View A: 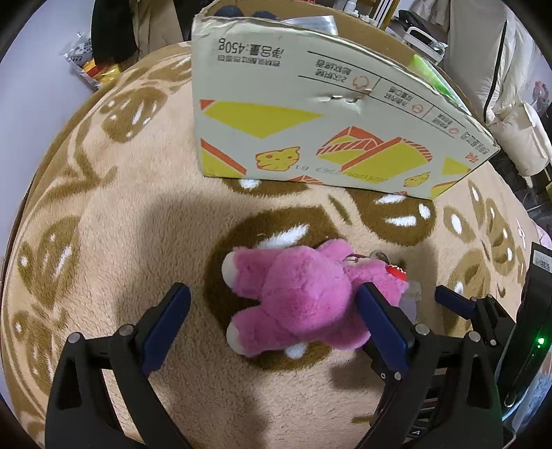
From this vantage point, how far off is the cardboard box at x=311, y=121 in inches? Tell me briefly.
Around 4.0 in.
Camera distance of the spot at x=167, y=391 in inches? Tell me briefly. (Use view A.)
Estimated at 3.7 in.
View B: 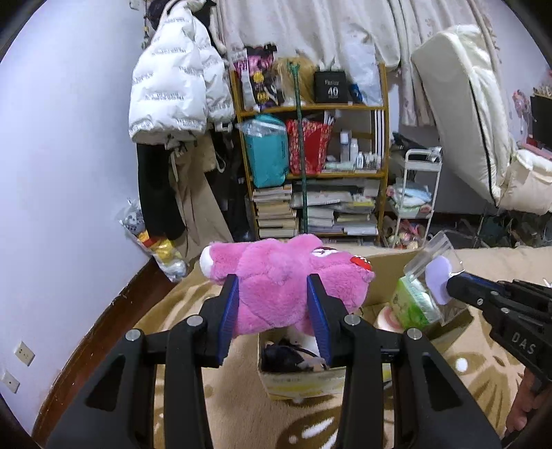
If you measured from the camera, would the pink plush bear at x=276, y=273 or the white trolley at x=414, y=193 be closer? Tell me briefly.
the pink plush bear
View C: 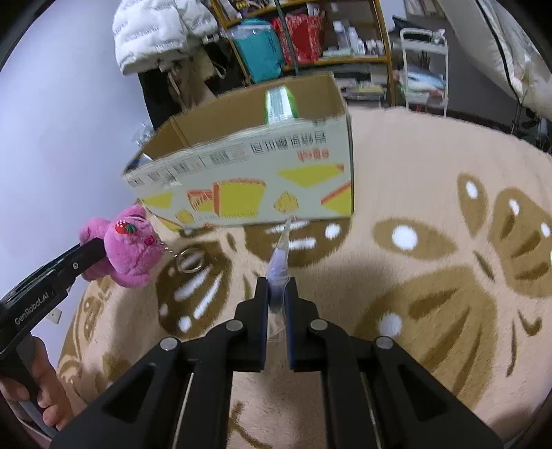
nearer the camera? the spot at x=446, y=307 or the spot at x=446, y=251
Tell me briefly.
The spot at x=446, y=307, it seems.
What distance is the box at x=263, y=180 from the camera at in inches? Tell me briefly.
Roughly 7.1 in from the viewpoint.
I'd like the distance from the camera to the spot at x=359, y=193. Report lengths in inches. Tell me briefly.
Estimated at 8.9 in.
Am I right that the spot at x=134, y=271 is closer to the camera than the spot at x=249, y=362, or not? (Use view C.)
No.
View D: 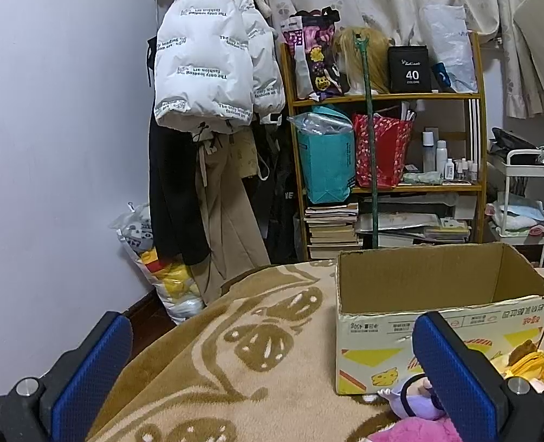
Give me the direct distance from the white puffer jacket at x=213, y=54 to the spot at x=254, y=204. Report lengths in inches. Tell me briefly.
Just about 24.2 in.
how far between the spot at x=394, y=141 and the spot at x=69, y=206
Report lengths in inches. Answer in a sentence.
They're about 43.5 in apart.
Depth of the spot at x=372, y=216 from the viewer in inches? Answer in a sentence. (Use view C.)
It's roughly 8.1 in from the lens.
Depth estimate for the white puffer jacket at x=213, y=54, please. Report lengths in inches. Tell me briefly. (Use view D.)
Looks like 31.9 in.
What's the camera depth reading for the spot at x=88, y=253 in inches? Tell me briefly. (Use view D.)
40.5 in, roughly.
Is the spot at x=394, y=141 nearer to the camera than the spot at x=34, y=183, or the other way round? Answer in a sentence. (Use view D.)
The spot at x=34, y=183 is in front.
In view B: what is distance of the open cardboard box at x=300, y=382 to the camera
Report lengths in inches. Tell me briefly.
Close to 6.1 in.
